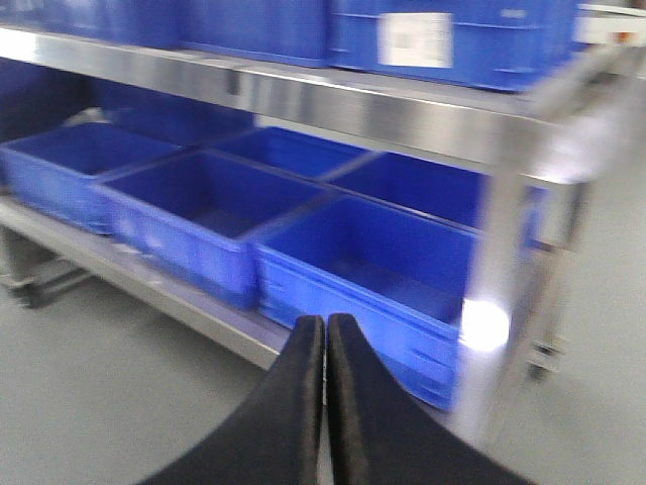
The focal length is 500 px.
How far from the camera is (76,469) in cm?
111.9

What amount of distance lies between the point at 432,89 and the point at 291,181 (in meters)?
0.617

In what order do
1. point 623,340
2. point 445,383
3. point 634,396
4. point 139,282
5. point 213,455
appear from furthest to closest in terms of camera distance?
point 623,340 → point 634,396 → point 139,282 → point 445,383 → point 213,455

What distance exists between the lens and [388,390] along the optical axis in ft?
0.271

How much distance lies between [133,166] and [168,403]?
615 millimetres

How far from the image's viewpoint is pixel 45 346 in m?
1.488

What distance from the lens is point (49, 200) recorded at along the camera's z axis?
1.403 m

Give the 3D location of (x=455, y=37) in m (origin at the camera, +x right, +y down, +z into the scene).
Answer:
(0.182, -0.257, 0.680)

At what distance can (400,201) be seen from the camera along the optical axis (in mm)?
1410

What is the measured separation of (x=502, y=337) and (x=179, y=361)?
1.036 m

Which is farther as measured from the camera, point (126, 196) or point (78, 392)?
point (78, 392)

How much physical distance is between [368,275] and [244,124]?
27.97 inches

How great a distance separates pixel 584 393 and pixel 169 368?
1098 millimetres

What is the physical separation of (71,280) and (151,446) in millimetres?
828

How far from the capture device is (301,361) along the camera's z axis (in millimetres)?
92

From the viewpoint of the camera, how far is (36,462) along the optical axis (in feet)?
3.750

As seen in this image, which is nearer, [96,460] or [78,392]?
[96,460]

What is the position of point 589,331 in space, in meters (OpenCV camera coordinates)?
(0.773, 0.303, 1.448)

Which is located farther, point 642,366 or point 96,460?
point 642,366

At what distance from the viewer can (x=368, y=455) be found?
0.063 meters

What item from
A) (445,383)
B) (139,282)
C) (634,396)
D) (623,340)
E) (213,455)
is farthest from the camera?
(623,340)

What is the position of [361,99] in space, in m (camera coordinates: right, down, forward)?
(0.049, -0.155, 0.608)

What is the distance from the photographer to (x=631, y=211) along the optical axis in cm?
211.6
